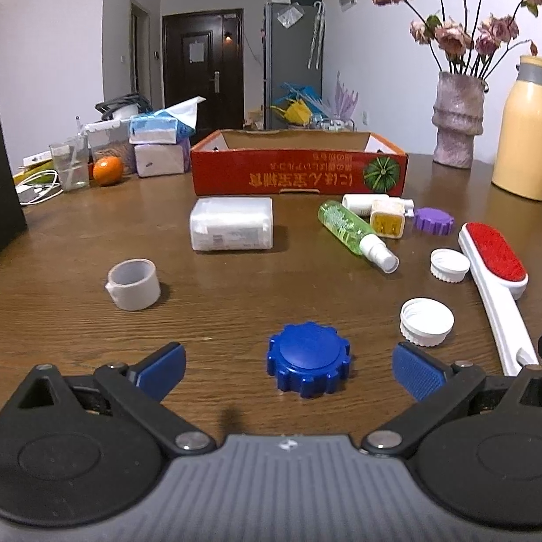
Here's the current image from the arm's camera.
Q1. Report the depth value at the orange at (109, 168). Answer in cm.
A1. Somewhere near 54.9 cm.

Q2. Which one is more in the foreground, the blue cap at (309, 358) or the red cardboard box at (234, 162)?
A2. the blue cap

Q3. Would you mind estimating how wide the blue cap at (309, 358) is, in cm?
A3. 5.1 cm wide.

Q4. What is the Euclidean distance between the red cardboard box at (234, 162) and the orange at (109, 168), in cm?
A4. Close to 28.4 cm.

